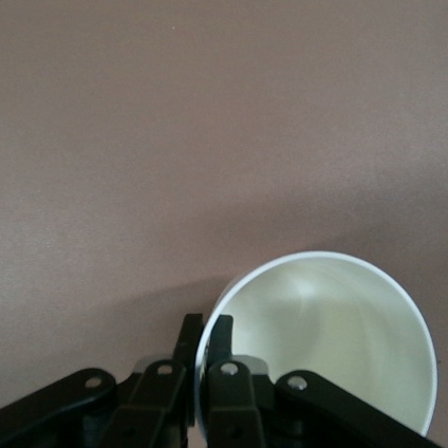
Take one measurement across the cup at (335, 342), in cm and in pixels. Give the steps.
True size ≈ 8.5 cm
Edge pixels: (200, 342), (432, 343)
Apparent size = sqrt((432 - 200)^2 + (343 - 342)^2) = 232 px
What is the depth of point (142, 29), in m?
0.251
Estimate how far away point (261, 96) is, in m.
0.254
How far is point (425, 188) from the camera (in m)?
0.258
